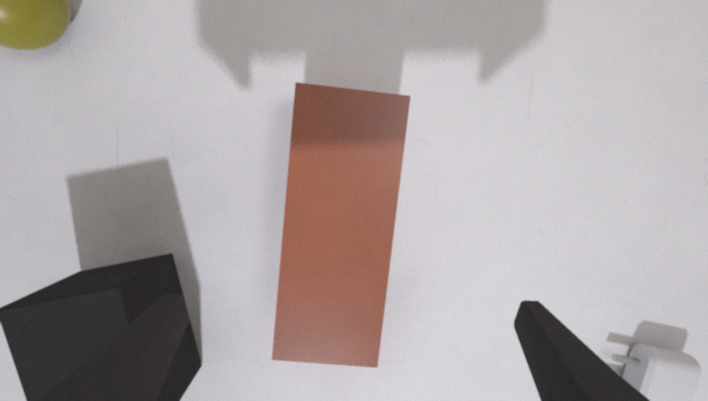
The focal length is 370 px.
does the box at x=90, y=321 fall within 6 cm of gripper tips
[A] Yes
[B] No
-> [B]
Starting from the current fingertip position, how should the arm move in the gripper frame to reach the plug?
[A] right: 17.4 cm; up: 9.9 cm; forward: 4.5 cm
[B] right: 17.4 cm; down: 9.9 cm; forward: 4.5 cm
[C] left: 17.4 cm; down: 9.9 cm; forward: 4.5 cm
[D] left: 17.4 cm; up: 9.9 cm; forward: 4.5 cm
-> [B]
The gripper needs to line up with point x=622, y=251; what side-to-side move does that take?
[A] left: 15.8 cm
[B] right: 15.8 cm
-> [B]
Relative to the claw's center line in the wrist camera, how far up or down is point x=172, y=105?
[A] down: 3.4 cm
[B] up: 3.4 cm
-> [B]
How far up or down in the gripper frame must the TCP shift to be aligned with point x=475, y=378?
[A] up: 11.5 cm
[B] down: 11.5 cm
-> [B]
